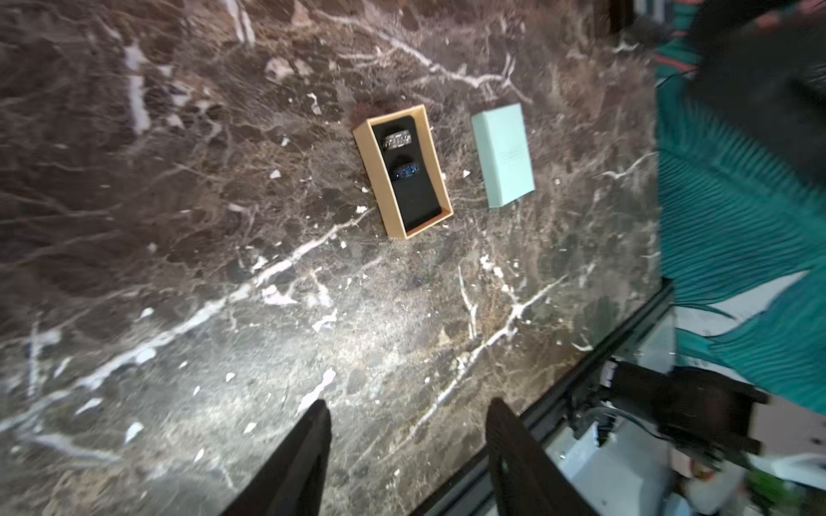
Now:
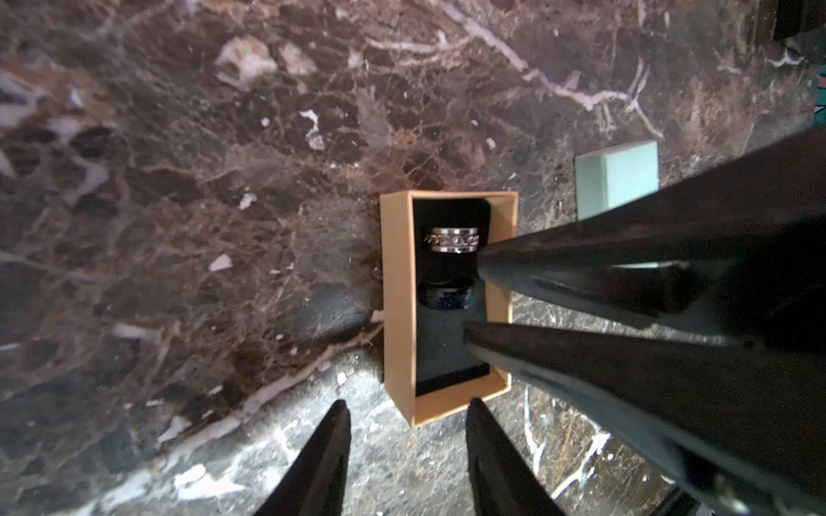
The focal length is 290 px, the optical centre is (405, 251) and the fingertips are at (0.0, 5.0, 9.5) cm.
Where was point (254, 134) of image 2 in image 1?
[285, 106]
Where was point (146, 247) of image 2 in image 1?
[240, 164]
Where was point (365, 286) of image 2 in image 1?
[351, 191]
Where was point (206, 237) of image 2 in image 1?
[267, 160]
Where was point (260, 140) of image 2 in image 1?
[289, 110]
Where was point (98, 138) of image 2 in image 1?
[216, 110]
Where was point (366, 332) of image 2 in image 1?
[354, 218]
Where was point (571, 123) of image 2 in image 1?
[465, 95]
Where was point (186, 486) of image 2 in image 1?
[268, 296]
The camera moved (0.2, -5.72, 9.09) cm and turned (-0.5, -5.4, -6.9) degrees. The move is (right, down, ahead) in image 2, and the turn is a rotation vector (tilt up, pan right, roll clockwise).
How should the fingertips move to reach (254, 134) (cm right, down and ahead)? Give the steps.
Same point in image 1: (285, 106)
Lens distortion: small
Without the rotation = (285, 106) rotated by (0.5, 5.4, 6.9) degrees = (333, 96)
Shift in x = 333 - 254 = 79 px
Pixels from centre = 333 - 405 = -72 px
Depth = (focal length · move right - pixels from centre · move ahead) / shift = (290 · 0.2 - (-72) · 9.09) / 79 = (58 - (-654.48)) / 79 = 712.48 / 79 = 9.0 cm
Right of the camera ≈ -4.7 cm
Down from the camera ≈ -3.4 cm
Offset = (right, down, depth) - fingertips = (-4.7, -3.4, 9.0) - (0.0, 5.0, 9.5) = (-4.7, -8.4, -0.5) cm
Would closing now pinch that exact spot? no
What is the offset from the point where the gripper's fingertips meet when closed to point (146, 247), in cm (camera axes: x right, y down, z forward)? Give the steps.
Same point in image 1: (240, 164)
Lens distortion: small
Without the rotation = (240, 164) rotated by (0.5, 5.4, 6.9) degrees = (285, 148)
Shift in x = 285 - 146 = 139 px
Pixels from centre = 285 - 405 = -120 px
Depth = (focal length · move right - pixels from centre · move ahead) / shift = (290 · 0.2 - (-120) · 9.09) / 139 = (58 - (-1090.8)) / 139 = 1148.8 / 139 = 8.3 cm
Right of the camera = (x - centre x) · depth / focal length = (146 - 405) · 8.3 / 290 = -7.4 cm
Down from the camera = (y - centre y) · depth / focal length = (247 - 251) · 8.3 / 290 = -0.1 cm
Offset = (right, down, depth) - fingertips = (-7.4, -0.1, 8.3) - (0.0, 5.0, 9.5) = (-7.4, -5.1, -1.2) cm
Would closing now pinch that exact spot? no
